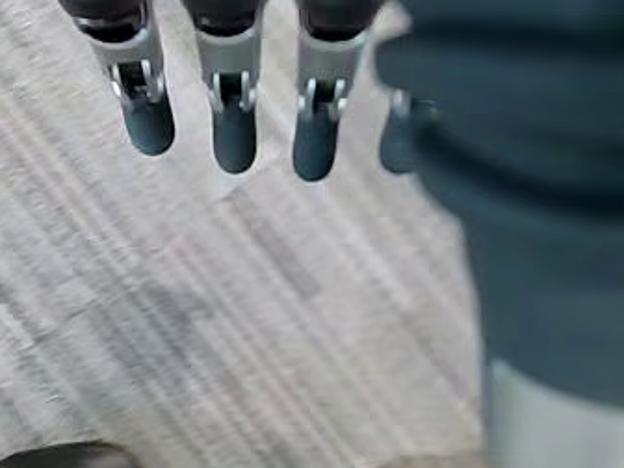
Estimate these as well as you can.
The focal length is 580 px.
the surface at (322, 143) range from camera = 18 cm.
camera-to-surface at (149, 379) distance = 46 cm.
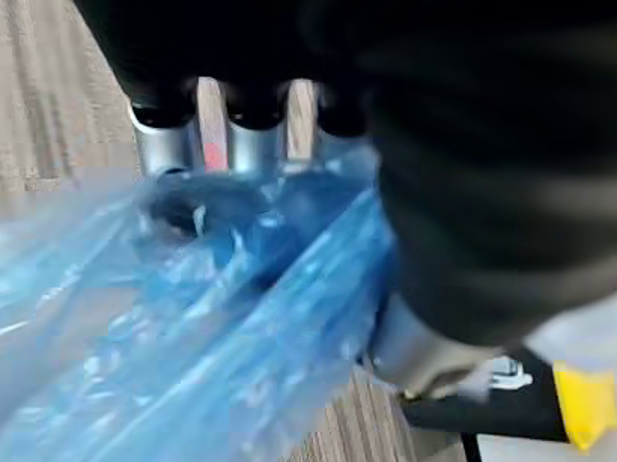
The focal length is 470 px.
the surface at (608, 226) range from camera = 6 cm.
camera-to-surface at (5, 184) distance = 62 cm.
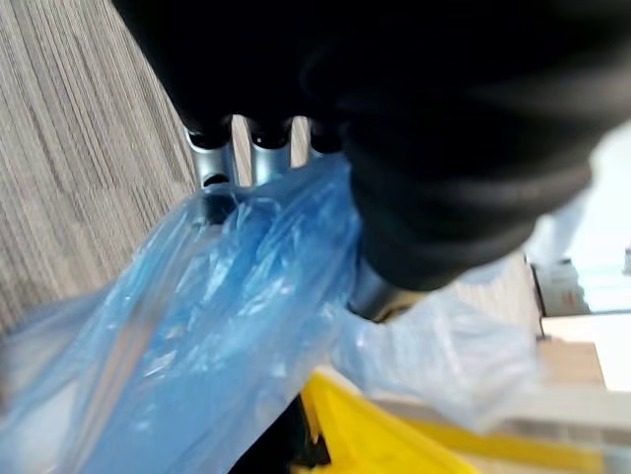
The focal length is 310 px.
the surface at (112, 191) range from camera = 59 cm.
camera-to-surface at (391, 288) distance = 10 cm.
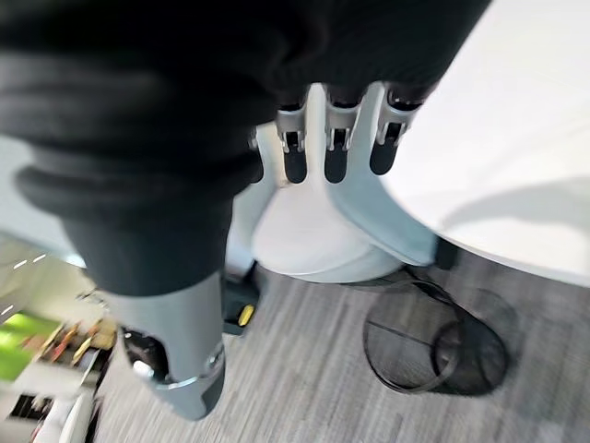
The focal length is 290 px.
the surface at (305, 255) range from camera = 83 cm.
camera-to-surface at (554, 320) distance = 62 cm.
